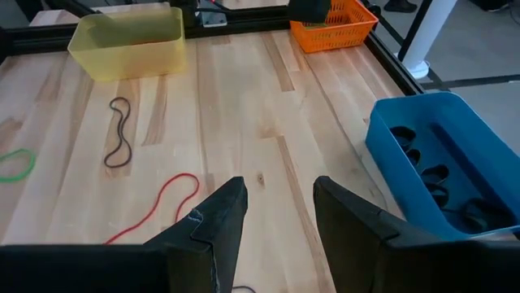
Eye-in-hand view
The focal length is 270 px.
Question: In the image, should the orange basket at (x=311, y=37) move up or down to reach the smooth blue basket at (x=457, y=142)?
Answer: down

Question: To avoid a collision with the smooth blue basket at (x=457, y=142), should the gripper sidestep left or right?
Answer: left

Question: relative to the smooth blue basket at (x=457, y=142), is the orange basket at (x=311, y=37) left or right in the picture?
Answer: left

